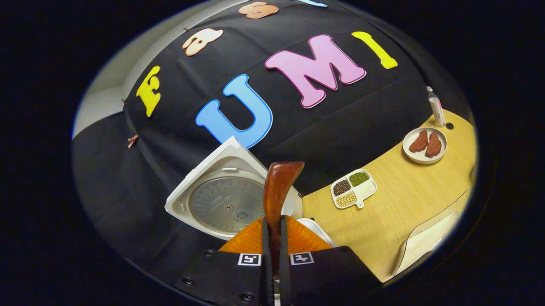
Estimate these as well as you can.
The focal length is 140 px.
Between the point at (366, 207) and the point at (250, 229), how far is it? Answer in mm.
391 millimeters
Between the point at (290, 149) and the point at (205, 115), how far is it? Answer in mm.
434 millimeters
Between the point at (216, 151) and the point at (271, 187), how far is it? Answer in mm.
128 millimeters
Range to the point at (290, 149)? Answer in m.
0.604 meters
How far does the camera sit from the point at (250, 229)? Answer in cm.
10.7 centimeters
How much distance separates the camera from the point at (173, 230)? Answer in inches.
24.7 inches
